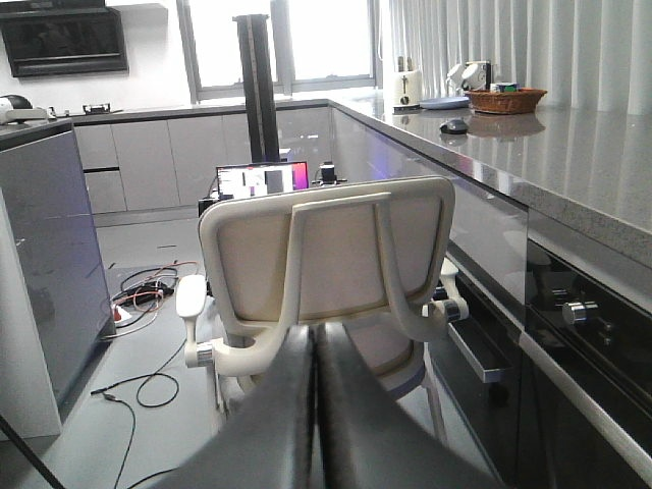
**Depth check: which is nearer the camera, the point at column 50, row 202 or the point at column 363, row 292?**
the point at column 363, row 292

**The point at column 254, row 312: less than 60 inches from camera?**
yes

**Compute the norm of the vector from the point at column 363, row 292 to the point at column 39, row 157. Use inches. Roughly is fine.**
54 inches

